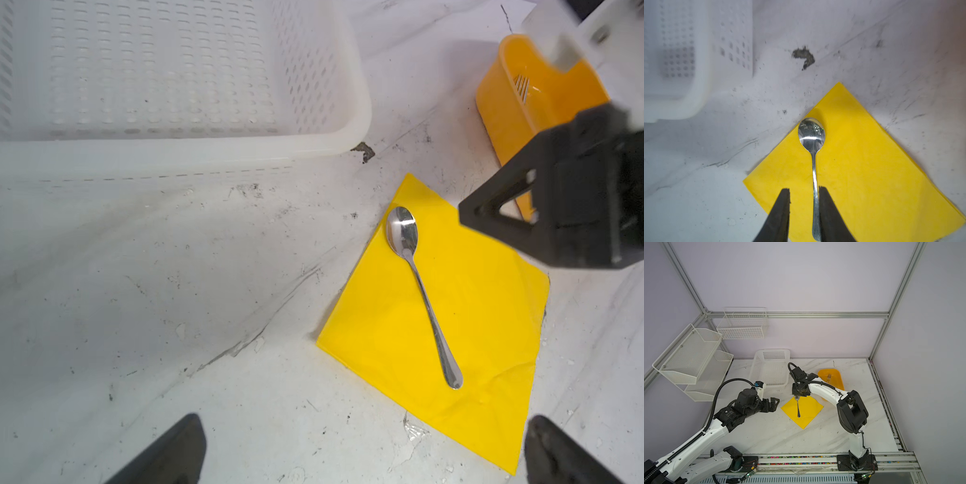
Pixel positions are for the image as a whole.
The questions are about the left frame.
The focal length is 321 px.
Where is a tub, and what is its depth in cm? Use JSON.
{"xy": [503, 119], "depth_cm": 37.1}
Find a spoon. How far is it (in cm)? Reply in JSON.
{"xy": [425, 297], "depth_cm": 30.4}
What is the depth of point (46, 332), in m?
0.211
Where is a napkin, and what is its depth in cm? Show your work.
Position in the image: (478, 316)
Edges: (358, 262), (535, 369)
Apparent span = sqrt((535 - 358)^2 + (369 - 262)^2) = 207 px
Physical span: about 20.2 cm
Depth = focal length * physical span / apparent span = 321 * 20.2 / 207 = 31.3 cm
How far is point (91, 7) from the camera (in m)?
0.284
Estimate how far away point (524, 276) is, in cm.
35.4
